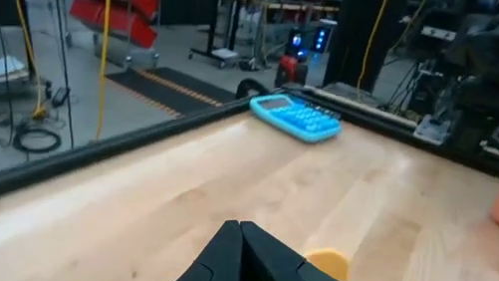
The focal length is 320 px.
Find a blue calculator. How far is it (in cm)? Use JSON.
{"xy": [304, 120], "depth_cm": 57.5}
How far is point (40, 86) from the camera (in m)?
2.537
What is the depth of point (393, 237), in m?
0.369
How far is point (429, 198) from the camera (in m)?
0.459
